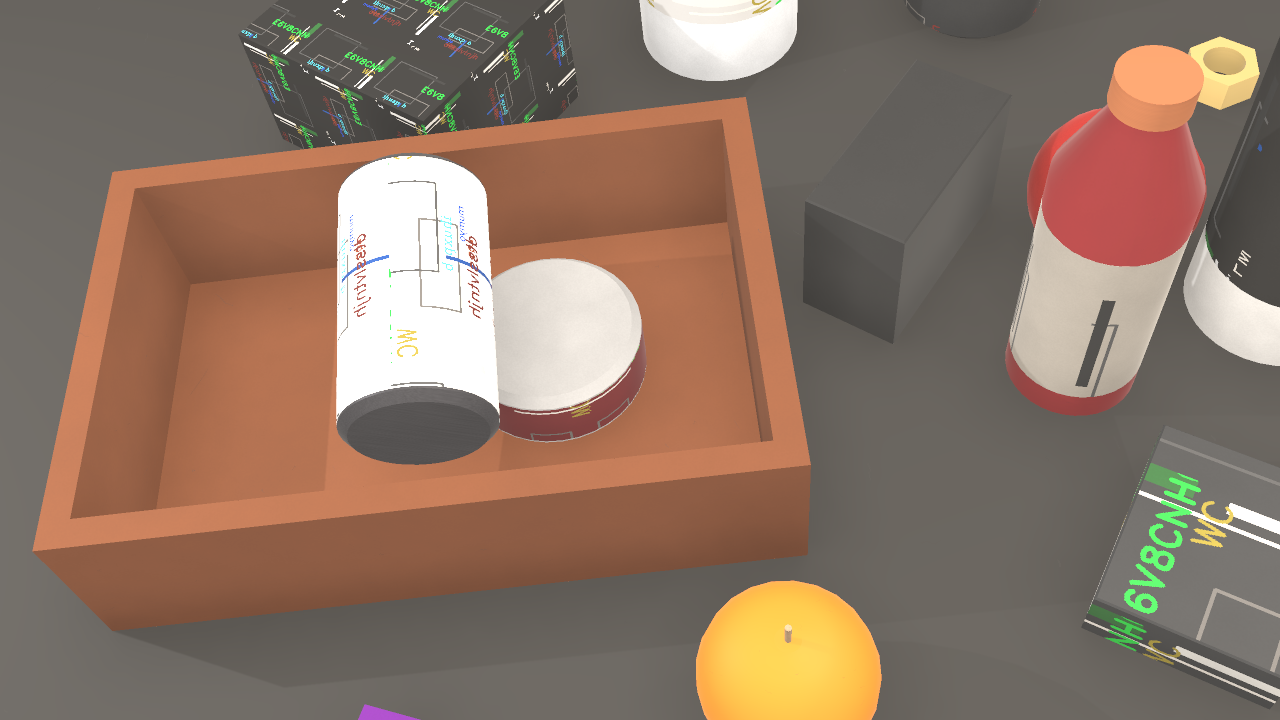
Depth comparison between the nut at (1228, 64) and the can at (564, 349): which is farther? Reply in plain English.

My answer is the nut.

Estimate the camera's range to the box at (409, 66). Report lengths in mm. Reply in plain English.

The box at (409, 66) sits about 648 mm away.

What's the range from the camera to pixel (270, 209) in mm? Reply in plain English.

Depth: 637 mm.

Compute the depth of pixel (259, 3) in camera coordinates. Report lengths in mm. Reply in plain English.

It's about 806 mm away.

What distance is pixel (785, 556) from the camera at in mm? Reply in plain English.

Roughly 562 mm from the viewpoint.

